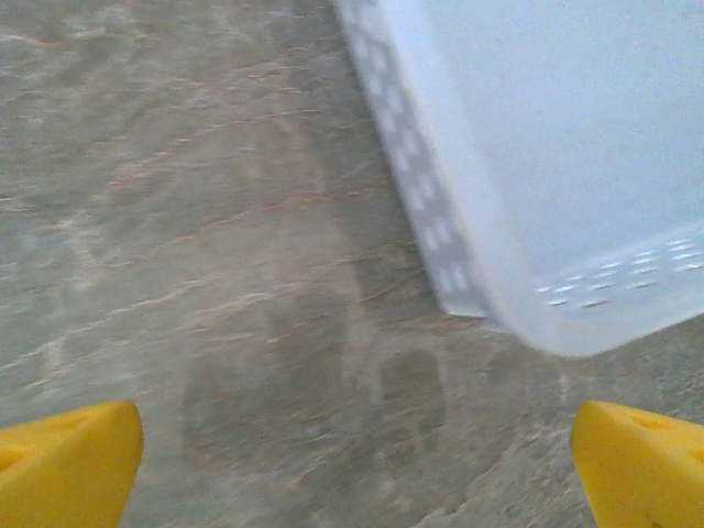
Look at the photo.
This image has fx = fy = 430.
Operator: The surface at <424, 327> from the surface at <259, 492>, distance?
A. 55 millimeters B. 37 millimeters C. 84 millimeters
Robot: C.
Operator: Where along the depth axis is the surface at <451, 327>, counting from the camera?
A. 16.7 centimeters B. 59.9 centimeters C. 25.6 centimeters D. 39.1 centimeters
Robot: A.
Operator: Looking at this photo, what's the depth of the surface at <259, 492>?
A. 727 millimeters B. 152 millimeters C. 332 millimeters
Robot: B.
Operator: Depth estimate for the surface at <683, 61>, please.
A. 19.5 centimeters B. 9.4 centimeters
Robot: A.
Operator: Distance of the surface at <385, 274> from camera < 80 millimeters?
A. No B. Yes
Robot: A.
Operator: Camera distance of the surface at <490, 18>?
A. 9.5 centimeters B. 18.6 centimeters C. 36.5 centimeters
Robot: B.
